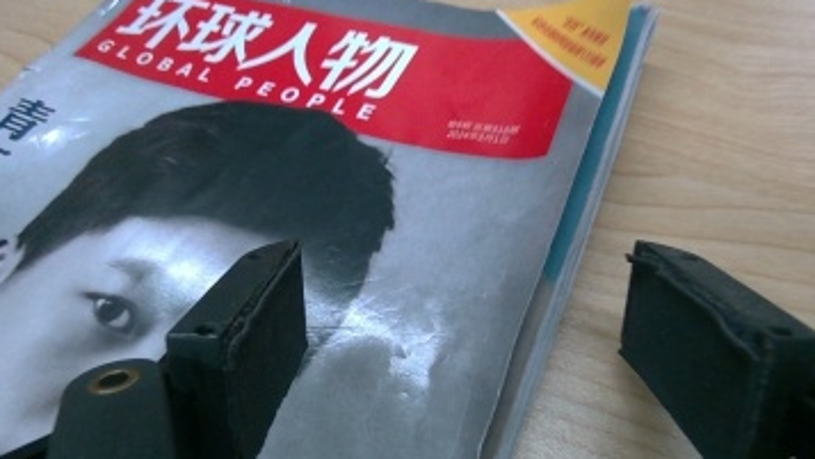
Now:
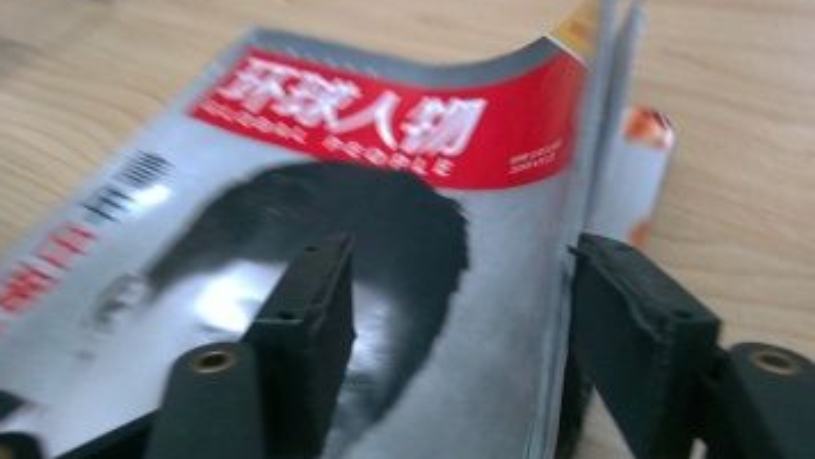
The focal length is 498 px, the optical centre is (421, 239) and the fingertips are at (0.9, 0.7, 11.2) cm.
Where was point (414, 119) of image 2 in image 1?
[334, 54]
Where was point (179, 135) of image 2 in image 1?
[67, 80]
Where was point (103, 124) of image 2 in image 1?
out of view
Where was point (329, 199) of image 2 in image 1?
[236, 146]
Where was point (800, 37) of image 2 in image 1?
out of view
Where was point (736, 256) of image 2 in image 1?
[686, 190]
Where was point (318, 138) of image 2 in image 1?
[225, 76]
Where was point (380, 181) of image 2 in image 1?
[294, 125]
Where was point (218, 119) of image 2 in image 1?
[112, 60]
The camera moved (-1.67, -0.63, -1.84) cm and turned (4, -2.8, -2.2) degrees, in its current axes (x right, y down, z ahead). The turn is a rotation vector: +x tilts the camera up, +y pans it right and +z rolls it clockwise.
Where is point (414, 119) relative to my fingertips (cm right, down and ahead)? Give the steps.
In image 1: (334, 54)
Lens distortion: small
Without the rotation = (334, 54) rotated by (-4, 2.8, 2.2) degrees = (367, 91)
Shift in x = 367 − 414 = -47 px
Pixels from centre = 367 − 421 = -54 px
Depth = (focal length × move right − pixels from centre × move ahead) ÷ shift = (498 × (-1.67) − (-54) × (-1.84)) ÷ (-47) = (-831.66 − 99.36) ÷ (-47) = -931.02 ÷ (-47) = 19.8 cm
Right of the camera = (x − centre x) × depth ÷ focal length = (414 − 421) × 19.8 ÷ 498 = -0.3 cm
Down from the camera = (y − centre y) × depth ÷ focal length = (119 − 239) × 19.8 ÷ 498 = -4.8 cm
From the fingertips = (right, down, depth) − fingertips = (-0.3, -4.8, 19.8) − (0.9, 0.7, 11.2) = (-1.2, -5.5, 8.6) cm
Would closing now pinch that exact spot? no
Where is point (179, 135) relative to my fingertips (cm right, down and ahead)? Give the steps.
In image 1: (67, 80)
Lens distortion: small
Without the rotation = (67, 80) rotated by (-4, 2.8, 2.2) degrees = (114, 110)
Shift in x = 114 − 179 = -65 px
Pixels from centre = 114 − 421 = -307 px
Depth = (focal length × move right − pixels from centre × move ahead) ÷ shift = (498 × (-1.67) − (-307) × (-1.84)) ÷ (-65) = (-831.66 − 564.88) ÷ (-65) = -1396.54 ÷ (-65) = 21.5 cm
Right of the camera = (x − centre x) × depth ÷ focal length = (179 − 421) × 21.5 ÷ 498 = -10.4 cm
Down from the camera = (y − centre y) × depth ÷ focal length = (135 − 239) × 21.5 ÷ 498 = -4.5 cm
From the fingertips = (right, down, depth) − fingertips = (-10.4, -4.5, 21.5) − (0.9, 0.7, 11.2) = (-11.3, -5.2, 10.3) cm
Would closing now pinch that exact spot? no
